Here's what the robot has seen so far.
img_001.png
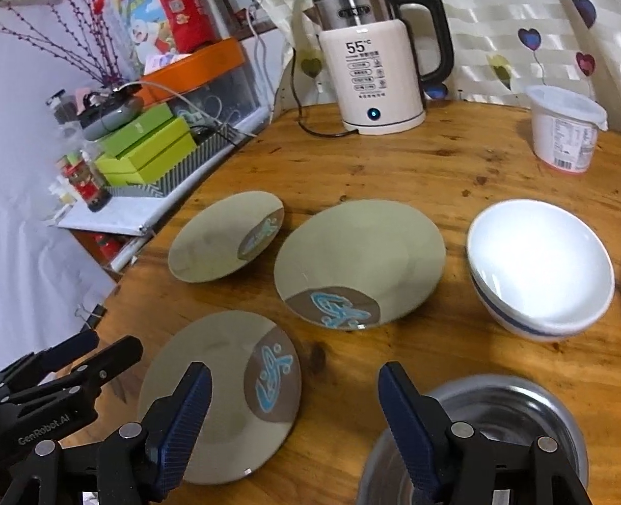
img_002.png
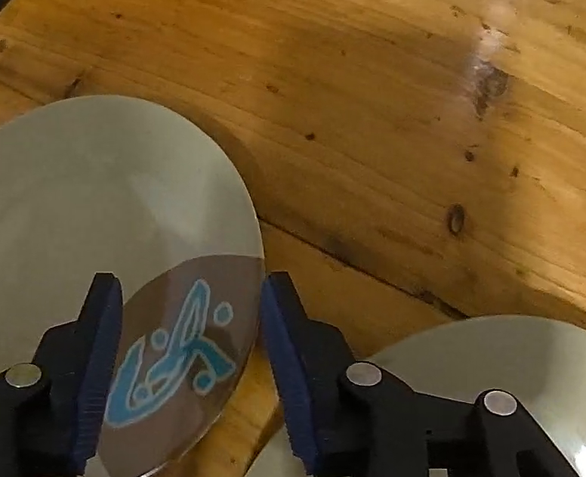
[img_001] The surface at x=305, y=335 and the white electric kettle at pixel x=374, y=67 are 37.6 centimetres apart.
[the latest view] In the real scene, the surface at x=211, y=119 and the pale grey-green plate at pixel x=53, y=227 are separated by 7.6 centimetres, point to point.
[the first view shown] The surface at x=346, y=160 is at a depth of 42.6 centimetres.
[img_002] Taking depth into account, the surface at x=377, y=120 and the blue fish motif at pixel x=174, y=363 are 11.5 centimetres apart.
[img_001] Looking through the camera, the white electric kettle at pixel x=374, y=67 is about 38.9 centimetres away.
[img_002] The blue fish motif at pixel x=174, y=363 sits 13.4 centimetres from the camera.
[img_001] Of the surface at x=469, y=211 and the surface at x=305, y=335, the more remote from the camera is the surface at x=469, y=211.
